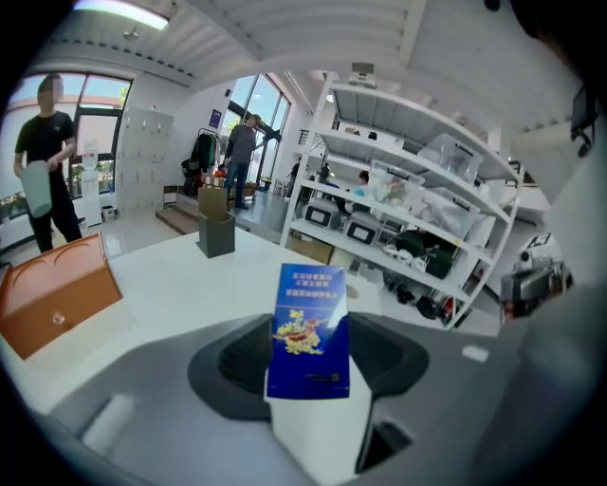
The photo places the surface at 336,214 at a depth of 1311 millimetres.
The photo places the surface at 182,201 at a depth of 2386 millimetres.
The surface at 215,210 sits 340 millimetres from the camera.
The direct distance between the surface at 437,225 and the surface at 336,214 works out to 874 millimetres.
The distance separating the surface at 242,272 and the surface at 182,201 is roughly 3352 millimetres.
